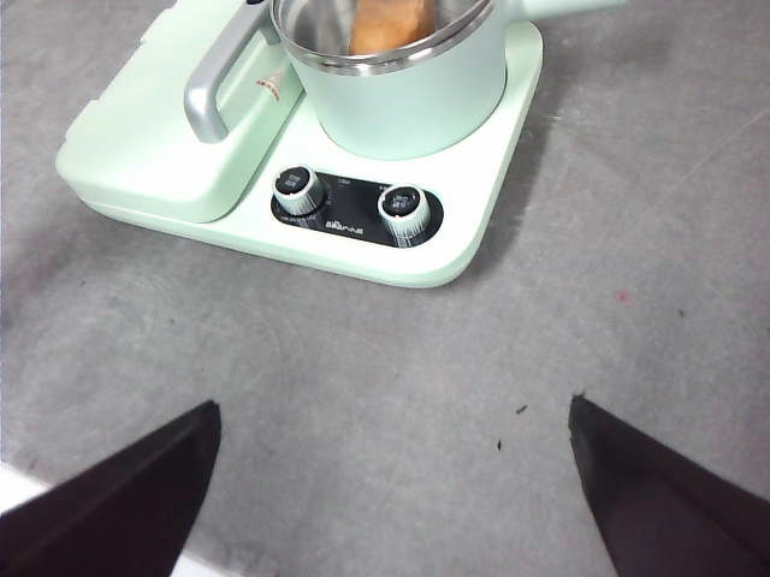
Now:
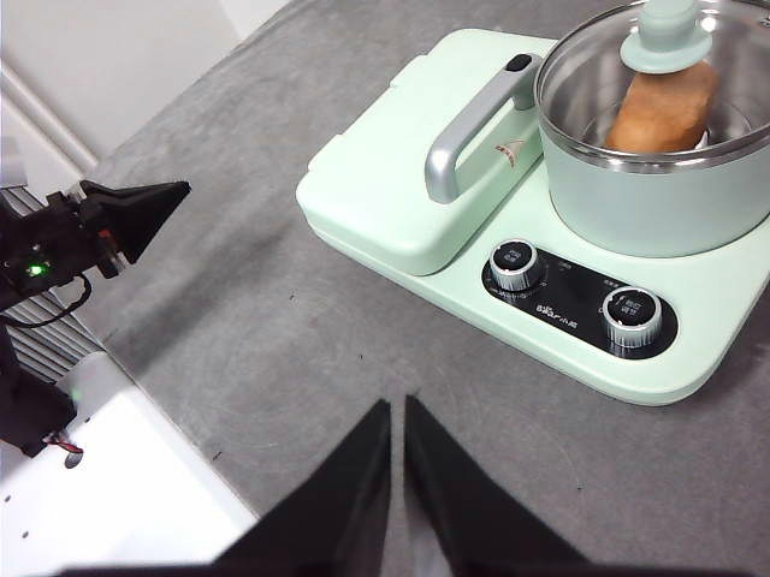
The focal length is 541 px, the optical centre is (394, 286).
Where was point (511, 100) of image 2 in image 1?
[259, 33]
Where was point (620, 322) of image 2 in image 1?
[395, 217]
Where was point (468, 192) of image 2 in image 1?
[238, 129]
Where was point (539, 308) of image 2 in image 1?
[328, 224]
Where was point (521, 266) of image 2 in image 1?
[302, 187]
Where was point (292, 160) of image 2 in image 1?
[53, 142]
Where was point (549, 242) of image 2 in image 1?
[326, 164]
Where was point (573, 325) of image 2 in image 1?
[360, 231]
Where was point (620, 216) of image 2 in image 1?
[376, 123]
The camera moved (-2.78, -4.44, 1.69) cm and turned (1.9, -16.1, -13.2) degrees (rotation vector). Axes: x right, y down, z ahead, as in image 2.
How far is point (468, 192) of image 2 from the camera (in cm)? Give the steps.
Same point in image 1: (238, 129)
Lens distortion: small
Without the rotation = (238, 129) rotated by (-1.9, 16.1, 13.2) degrees = (429, 140)
Parallax in y = 140 - 192 = -52 px
Pixels from centre = 140 - 286 = -146 px
Depth = (focal length × move down - pixels from centre × move ahead) / parallax = (541 × (-4.44) - (-146) × 1.69) / (-52) = (-2402.04 - (-246.74)) / (-52) = -2155.3 / (-52) = 41.4 cm
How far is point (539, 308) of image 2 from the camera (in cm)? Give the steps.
Same point in image 1: (328, 224)
Lens distortion: small
Without the rotation = (328, 224) rotated by (-1.9, 16.1, 13.2) degrees = (494, 246)
Parallax in y = 246 - 308 = -62 px
Pixels from centre = 246 - 286 = -40 px
Depth = (focal length × move down - pixels from centre × move ahead) / parallax = (541 × (-4.44) - (-40) × 1.69) / (-62) = (-2402.04 - (-67.6)) / (-62) = -2334.44 / (-62) = 37.7 cm
